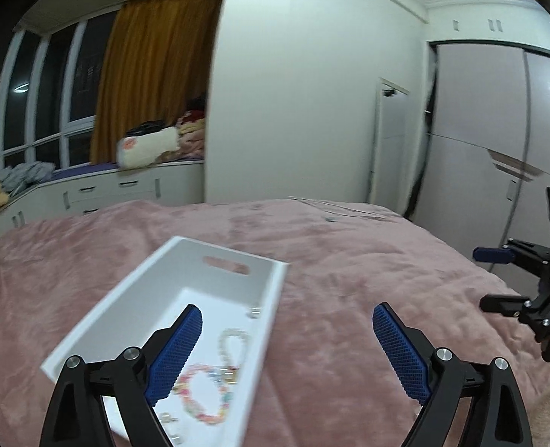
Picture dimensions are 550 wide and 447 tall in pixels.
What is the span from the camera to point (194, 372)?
0.237 metres

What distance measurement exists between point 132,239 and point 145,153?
1.115 m

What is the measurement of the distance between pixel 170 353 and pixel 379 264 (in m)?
0.546

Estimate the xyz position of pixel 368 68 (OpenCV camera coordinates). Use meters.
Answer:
(0.663, -1.166, 1.338)

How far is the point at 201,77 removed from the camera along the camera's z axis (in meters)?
1.674

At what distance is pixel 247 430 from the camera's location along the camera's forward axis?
0.177m

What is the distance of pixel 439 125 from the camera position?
1.499 meters

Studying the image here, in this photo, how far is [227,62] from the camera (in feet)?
3.341

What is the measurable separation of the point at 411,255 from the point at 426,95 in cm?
186.8

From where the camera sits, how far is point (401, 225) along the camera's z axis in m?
0.761

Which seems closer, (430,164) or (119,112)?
(119,112)

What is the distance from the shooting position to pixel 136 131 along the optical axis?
131.7 cm

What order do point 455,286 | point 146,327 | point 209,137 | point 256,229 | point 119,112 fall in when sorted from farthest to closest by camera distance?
point 119,112, point 209,137, point 256,229, point 455,286, point 146,327

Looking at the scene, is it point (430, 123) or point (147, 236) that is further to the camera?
point (430, 123)

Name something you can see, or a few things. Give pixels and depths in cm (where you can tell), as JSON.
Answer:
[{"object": "white tray", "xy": [271, 285], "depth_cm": 28.2}, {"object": "colourful bead bracelet", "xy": [204, 395]}, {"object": "white wardrobe", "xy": [502, 142]}, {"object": "pale pearl strand", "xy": [232, 342]}]

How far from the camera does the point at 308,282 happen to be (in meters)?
0.451

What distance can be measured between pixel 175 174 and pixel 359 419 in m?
1.611

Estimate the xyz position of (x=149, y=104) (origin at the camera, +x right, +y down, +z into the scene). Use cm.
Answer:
(-110.2, -106.7, 162.9)
